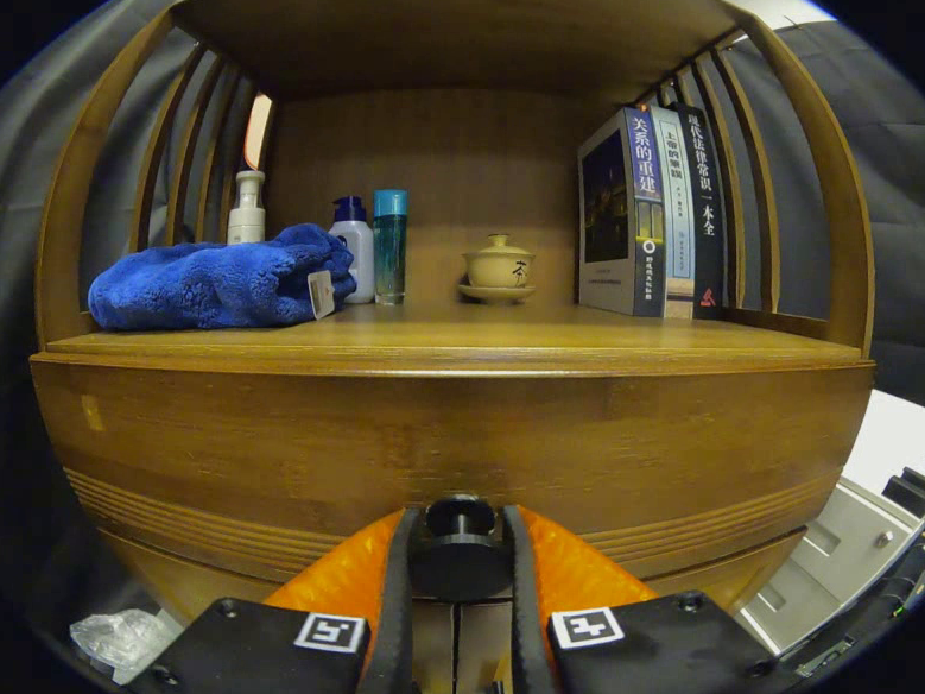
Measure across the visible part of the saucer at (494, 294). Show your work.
True span: about 7.7 cm
Edge pixels: (461, 292), (528, 295)
Apparent span = sqrt((528 - 461)^2 + (295 - 292)^2) = 67 px
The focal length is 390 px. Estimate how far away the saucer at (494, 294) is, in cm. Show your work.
Distance = focal length * true span / apparent span = 390 * 7.7 / 67 = 44.8 cm
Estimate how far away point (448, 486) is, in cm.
15.4
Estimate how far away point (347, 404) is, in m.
0.146
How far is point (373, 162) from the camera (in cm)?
46.5
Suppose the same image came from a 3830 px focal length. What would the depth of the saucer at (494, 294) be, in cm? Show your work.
Distance = focal length * true span / apparent span = 3830 * 7.7 / 67 = 440.2 cm
